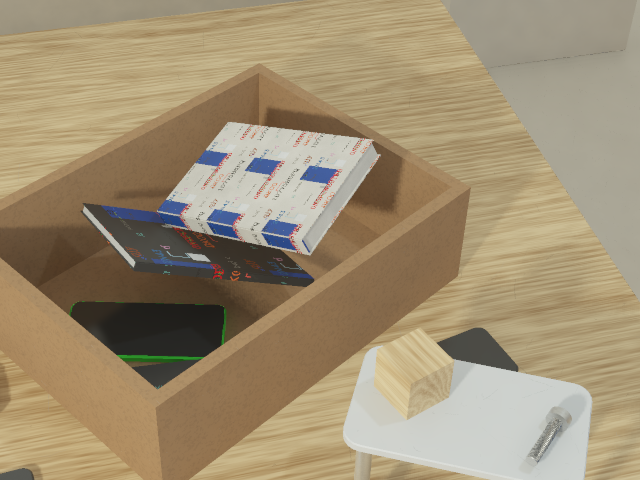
Question: For this image, determine the depth of the book at (190,249). [centimeters]
Answer: About 114.2 centimetres from the camera.

Question: What is the distance between the camera and point (467,51)? [centimeters]
Answer: Roughly 157.0 centimetres from the viewpoint.

Question: Depth-wise, which is further back, the block at (413,373) or the phone at (154,329)?
Answer: That would be the phone.

Question: Distance between the book at (190,249) and the block at (413,373) please
[centimeters]
Answer: Around 30.9 centimetres, point to point.

Question: Which is more close to camera, the bolt at (555,424) or point (219,126)?
Answer: Should be the bolt at (555,424).

Question: Which one is more in the foreground, point (57,15) or point (61,270)?
Answer: Closer: point (61,270)

Question: Is it the case that point (88,419) lies farther from the camera than point (538,460)? Return a boolean.
Answer: true

Question: Estimate how far from the lens point (152,421) is. [centimeters]
Answer: 96.6 centimetres from the camera.

